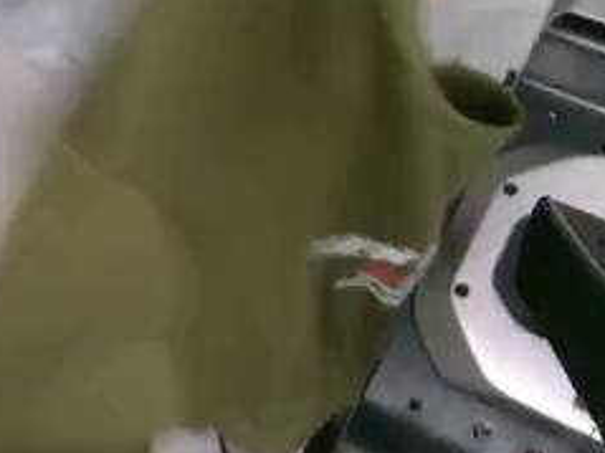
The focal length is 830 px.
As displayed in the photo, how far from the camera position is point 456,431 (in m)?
0.43

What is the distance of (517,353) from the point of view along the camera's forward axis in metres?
0.43

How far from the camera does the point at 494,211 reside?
1.474 feet

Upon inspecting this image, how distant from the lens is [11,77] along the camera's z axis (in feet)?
4.51

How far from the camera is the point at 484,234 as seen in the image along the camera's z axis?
0.45 meters

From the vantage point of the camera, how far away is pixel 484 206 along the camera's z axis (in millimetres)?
451

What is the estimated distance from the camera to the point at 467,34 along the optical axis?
4.395ft

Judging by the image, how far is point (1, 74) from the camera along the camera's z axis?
4.521 feet

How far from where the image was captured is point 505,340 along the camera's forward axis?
428mm
